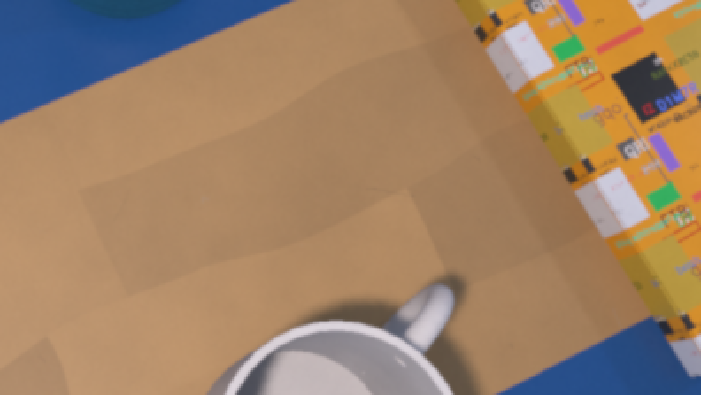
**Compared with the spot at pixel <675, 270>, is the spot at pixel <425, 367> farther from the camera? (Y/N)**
N

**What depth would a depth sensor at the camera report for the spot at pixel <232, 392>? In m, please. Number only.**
0.367

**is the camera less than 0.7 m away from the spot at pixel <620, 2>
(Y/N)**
Y

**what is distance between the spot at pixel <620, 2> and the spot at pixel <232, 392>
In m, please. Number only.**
0.275

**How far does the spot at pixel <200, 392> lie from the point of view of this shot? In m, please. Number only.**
0.463

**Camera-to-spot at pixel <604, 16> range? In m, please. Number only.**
0.518

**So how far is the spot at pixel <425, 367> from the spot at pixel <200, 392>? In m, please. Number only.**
0.123

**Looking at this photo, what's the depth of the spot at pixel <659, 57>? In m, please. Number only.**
0.519

